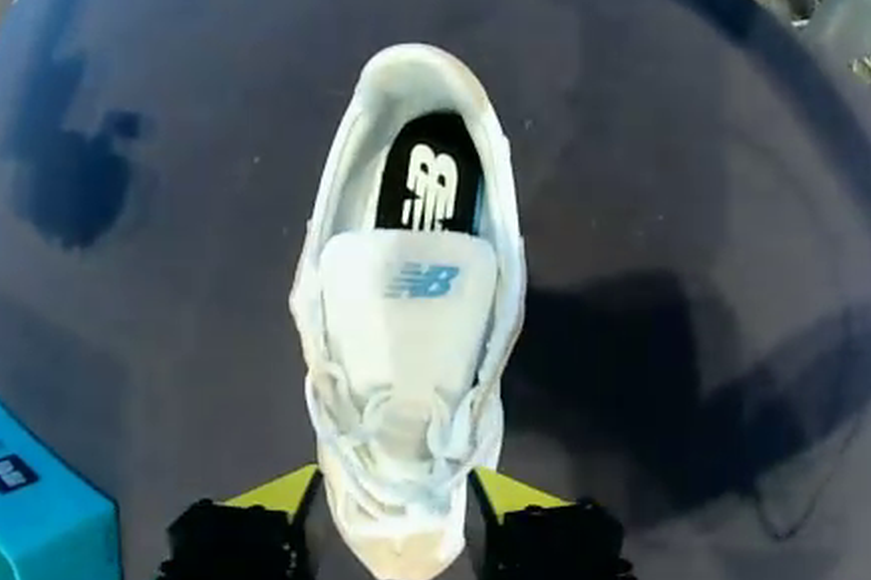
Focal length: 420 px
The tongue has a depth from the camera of 169 mm.
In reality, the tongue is 67 mm wide.
